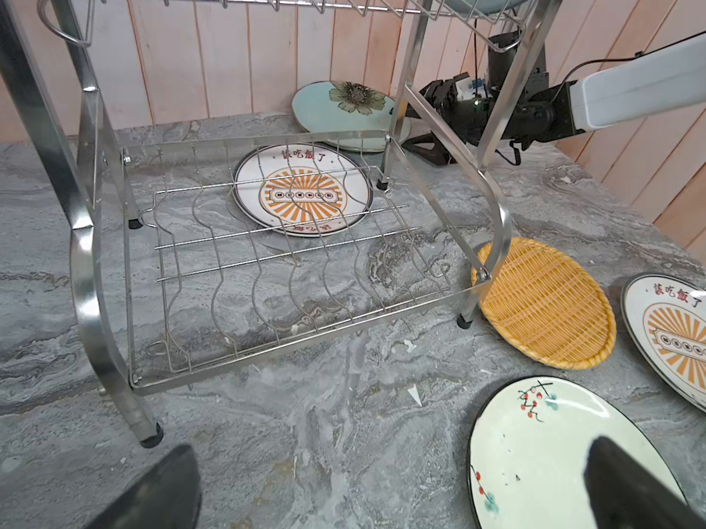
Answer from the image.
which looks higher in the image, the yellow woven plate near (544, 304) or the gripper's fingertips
the yellow woven plate near (544, 304)
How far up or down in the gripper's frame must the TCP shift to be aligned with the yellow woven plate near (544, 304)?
down: 19.4 cm
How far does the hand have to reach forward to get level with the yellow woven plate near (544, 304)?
33.0 cm
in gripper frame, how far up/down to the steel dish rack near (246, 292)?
down: 14.0 cm
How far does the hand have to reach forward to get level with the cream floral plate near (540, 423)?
19.6 cm
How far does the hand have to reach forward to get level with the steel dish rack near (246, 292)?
28.0 cm
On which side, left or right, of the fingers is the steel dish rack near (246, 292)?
left
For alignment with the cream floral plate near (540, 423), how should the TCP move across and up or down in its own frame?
right: 14.5 cm, down: 22.6 cm
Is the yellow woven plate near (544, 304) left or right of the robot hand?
right
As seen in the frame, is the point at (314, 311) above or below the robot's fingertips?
above
